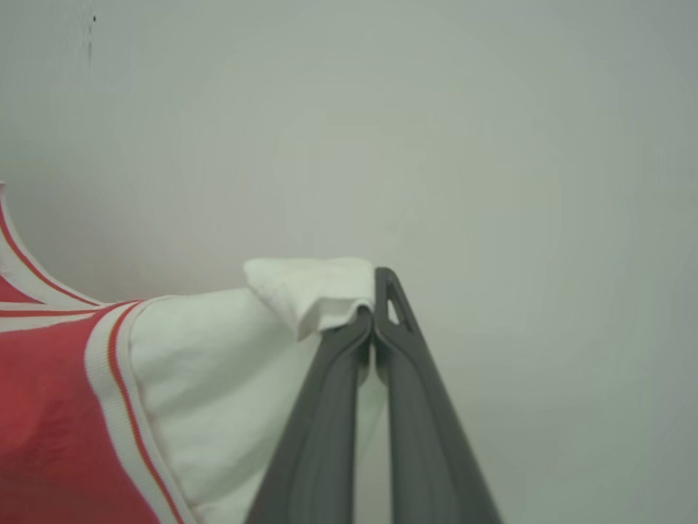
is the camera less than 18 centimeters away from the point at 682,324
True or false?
false
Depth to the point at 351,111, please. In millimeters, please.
308 millimeters
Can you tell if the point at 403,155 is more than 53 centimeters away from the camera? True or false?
false
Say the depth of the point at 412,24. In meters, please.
0.285 meters
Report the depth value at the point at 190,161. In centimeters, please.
34.1 centimeters
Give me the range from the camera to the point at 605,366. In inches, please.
12.1 inches
